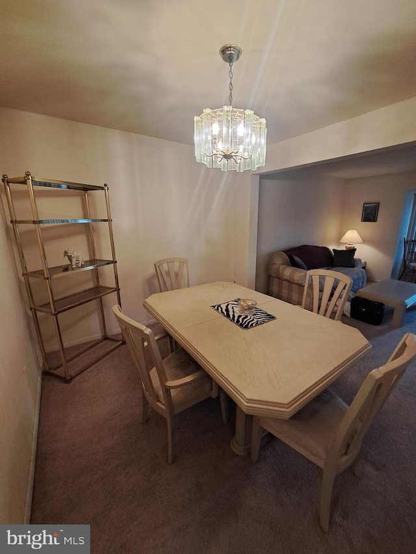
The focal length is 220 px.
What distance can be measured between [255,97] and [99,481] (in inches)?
110

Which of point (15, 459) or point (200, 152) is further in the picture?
point (200, 152)

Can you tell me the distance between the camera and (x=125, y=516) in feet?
3.58

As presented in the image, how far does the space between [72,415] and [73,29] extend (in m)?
2.39

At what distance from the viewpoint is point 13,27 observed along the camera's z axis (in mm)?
1046

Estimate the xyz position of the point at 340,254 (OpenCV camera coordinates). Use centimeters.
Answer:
(267, -46, 437)

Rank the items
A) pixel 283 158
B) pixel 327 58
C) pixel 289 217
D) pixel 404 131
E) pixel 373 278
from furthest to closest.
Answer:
pixel 373 278, pixel 289 217, pixel 283 158, pixel 404 131, pixel 327 58

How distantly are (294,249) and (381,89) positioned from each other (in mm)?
2745

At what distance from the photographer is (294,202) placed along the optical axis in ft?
13.8

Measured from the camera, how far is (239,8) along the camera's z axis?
0.96 metres

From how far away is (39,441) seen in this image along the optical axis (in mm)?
1480

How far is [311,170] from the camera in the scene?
4.18 meters

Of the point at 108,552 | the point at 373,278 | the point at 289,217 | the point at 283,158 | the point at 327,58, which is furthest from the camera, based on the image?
the point at 373,278

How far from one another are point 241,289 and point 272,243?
2.21 metres

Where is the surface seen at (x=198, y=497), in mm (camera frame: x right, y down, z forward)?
(-50, 1179, 1159)

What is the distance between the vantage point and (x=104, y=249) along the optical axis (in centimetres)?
254

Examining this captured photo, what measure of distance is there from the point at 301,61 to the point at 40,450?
9.59ft

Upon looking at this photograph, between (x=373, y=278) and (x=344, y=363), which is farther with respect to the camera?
(x=373, y=278)

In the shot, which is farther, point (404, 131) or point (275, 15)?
point (404, 131)

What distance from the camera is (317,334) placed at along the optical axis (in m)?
1.33

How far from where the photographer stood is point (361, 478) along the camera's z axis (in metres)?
1.24

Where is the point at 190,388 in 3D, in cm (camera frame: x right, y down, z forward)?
(-11, 69, 134)

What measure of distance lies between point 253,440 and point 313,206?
4588 mm
